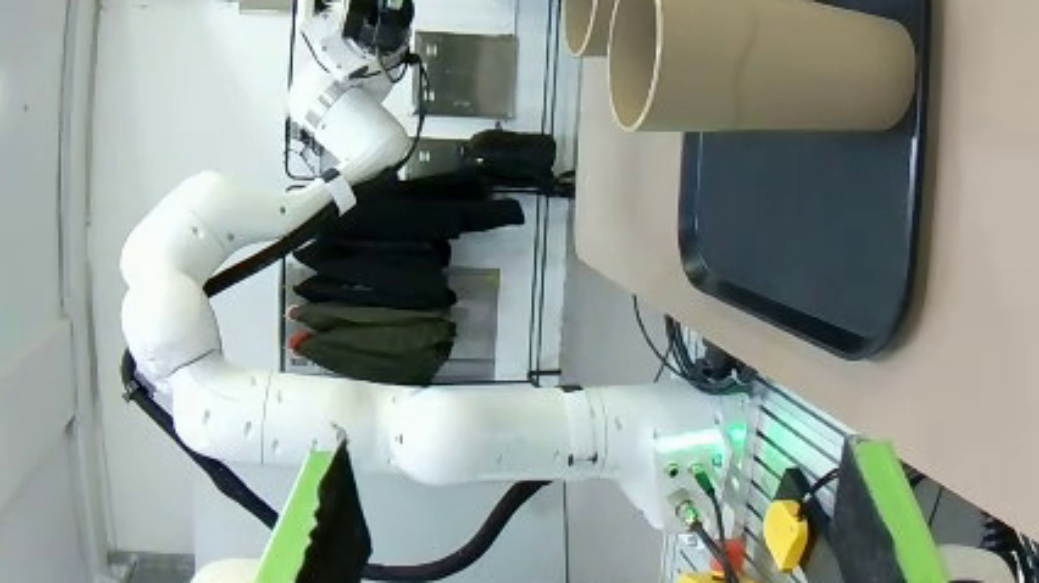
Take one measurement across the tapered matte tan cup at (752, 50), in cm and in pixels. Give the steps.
Actual size ≈ 17.1 cm
Edges: (610, 50), (913, 50)
Size in the image = 913 - 610 = 303 px
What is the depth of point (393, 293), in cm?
397.8
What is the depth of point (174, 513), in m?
4.23
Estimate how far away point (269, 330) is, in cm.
410.6
